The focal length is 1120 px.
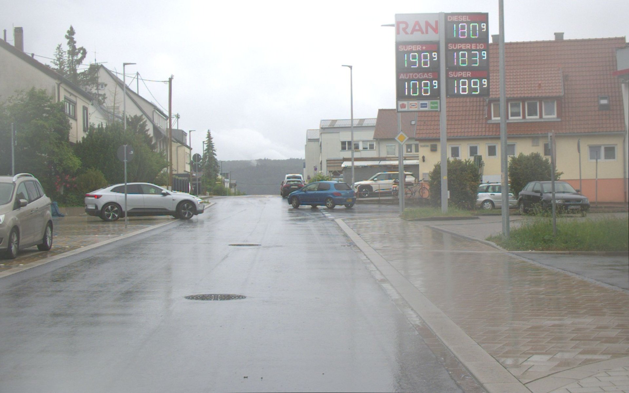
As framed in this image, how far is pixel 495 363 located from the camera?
936 centimetres

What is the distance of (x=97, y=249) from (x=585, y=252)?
10.3 metres

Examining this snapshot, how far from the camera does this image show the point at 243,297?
48.8 feet

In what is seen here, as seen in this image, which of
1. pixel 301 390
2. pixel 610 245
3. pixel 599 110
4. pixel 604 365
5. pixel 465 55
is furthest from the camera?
pixel 599 110

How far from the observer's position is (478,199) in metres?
47.3

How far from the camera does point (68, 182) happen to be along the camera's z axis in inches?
2147

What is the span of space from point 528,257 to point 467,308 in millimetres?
7630

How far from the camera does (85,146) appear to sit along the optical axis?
60.2 metres

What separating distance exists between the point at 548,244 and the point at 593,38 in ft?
156

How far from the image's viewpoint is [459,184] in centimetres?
4682

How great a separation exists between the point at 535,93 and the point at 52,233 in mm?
45143

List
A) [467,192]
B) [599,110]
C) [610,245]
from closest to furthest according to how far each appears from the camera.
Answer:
[610,245]
[467,192]
[599,110]

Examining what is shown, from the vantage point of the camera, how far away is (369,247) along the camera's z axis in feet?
83.8

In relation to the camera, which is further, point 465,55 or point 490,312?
point 465,55

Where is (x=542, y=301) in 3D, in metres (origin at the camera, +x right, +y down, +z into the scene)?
(2.79, 1.31, 13.62)

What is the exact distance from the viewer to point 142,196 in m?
45.1

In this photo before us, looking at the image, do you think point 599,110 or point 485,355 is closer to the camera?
point 485,355

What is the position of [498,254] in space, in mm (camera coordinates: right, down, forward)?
(3591, 1189, 21718)

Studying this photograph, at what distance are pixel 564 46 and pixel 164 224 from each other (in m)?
37.8

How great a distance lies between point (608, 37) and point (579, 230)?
46.9 m

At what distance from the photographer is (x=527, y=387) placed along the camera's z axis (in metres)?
8.31

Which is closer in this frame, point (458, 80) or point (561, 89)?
point (458, 80)

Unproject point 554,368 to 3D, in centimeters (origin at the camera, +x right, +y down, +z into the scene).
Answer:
(194, 140, 899)
